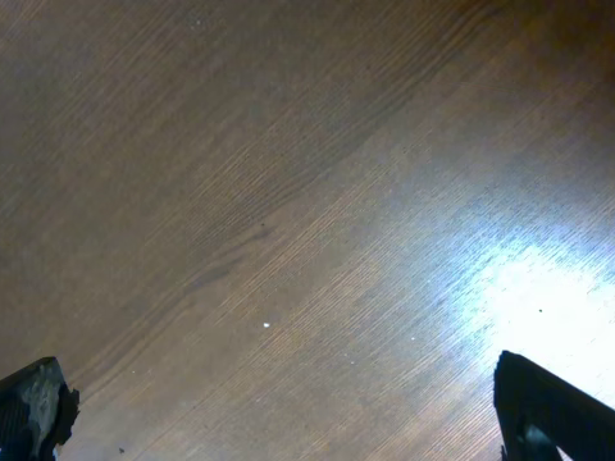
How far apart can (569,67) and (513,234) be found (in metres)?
0.146

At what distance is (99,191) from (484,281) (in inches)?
13.74

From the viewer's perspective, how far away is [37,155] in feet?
1.117

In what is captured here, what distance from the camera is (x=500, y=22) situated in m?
0.358

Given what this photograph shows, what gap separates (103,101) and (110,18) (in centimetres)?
7.0

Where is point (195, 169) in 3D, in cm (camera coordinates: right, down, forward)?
(-9.8, -5.3, 35.3)

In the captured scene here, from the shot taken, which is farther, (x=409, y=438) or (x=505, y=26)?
(x=409, y=438)

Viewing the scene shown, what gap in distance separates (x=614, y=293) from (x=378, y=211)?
22.1cm

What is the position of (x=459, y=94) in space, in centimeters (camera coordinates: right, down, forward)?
(12.6, -11.5, 36.2)

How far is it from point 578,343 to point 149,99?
437 mm

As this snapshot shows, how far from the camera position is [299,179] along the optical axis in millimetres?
361

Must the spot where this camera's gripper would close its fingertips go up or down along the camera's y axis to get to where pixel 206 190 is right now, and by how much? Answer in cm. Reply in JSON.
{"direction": "up", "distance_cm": 7.0}

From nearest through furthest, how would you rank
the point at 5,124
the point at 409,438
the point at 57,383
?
the point at 57,383 → the point at 5,124 → the point at 409,438

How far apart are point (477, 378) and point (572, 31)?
0.306 meters

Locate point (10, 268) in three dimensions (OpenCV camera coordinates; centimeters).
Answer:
(-26.9, 3.4, 34.9)

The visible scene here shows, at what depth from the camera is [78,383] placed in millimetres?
367

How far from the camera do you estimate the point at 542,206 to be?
379mm

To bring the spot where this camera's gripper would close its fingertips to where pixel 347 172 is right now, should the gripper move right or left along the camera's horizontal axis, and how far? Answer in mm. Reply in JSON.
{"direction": "right", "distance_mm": 44}

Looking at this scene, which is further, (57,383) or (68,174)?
(68,174)

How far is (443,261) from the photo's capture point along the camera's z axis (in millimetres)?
378

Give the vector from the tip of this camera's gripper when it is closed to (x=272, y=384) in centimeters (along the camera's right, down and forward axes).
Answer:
(-2.3, 10.7, 28.7)

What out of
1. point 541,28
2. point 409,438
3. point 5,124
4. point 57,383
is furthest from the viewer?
point 409,438

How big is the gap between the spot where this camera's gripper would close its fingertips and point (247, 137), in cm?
28.6

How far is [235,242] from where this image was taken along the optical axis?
363mm

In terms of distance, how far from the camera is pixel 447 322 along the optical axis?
0.385 metres

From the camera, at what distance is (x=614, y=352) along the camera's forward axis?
40.0 cm
